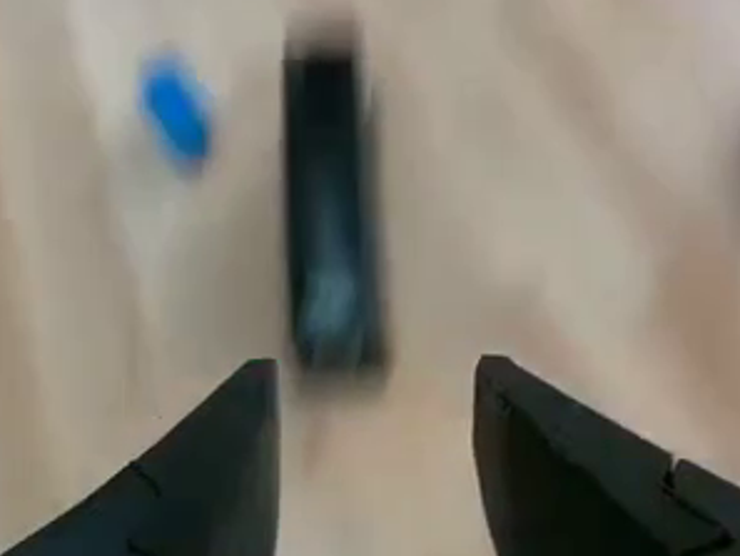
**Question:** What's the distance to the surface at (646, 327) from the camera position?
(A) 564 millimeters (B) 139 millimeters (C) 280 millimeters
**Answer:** C

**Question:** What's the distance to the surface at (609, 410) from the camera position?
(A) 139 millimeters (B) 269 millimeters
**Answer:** B

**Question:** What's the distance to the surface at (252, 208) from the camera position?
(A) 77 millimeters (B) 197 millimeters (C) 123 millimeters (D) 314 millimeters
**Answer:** D

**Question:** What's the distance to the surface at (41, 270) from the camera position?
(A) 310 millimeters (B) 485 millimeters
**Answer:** A

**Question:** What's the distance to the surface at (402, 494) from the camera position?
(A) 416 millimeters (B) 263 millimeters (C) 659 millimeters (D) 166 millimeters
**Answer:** B

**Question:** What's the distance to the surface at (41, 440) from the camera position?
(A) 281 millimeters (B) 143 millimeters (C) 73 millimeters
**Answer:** A

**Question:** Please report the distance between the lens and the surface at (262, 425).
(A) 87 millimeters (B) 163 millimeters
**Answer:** A

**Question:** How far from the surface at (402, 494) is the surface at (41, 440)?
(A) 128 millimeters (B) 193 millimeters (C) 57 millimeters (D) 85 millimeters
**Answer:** A

